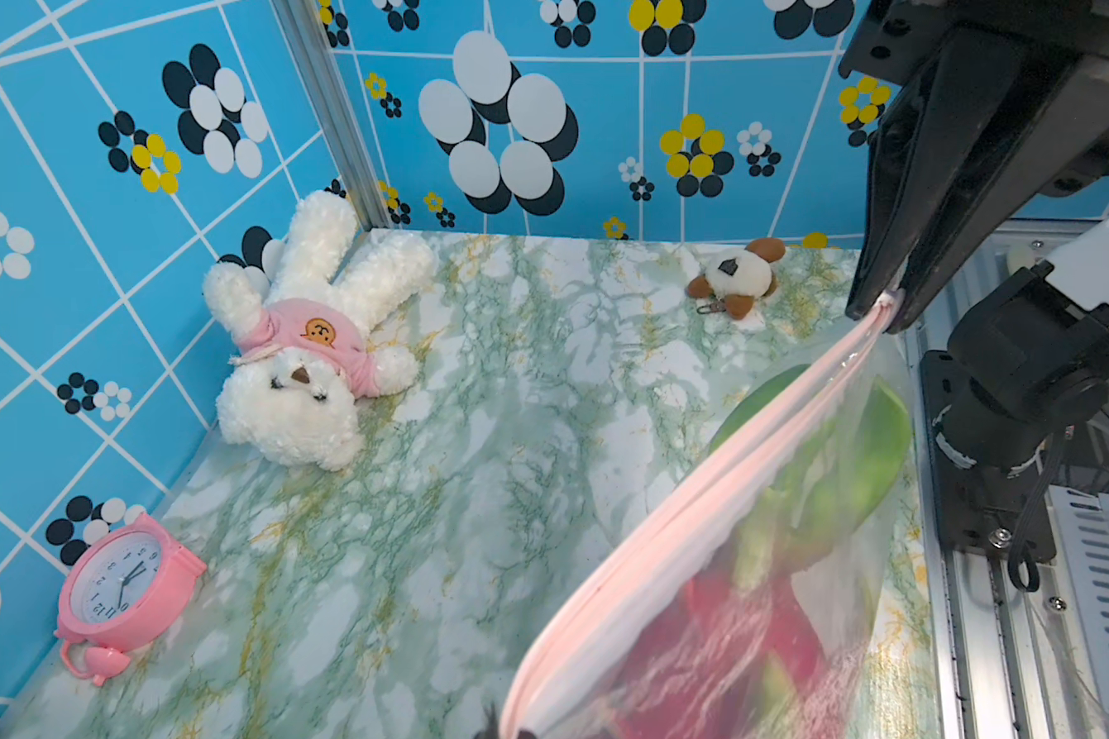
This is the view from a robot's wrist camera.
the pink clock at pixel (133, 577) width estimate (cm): 14.5
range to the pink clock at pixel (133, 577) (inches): 20.5
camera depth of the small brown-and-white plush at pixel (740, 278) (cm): 60.8
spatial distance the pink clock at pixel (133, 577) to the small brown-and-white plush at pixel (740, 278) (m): 0.678
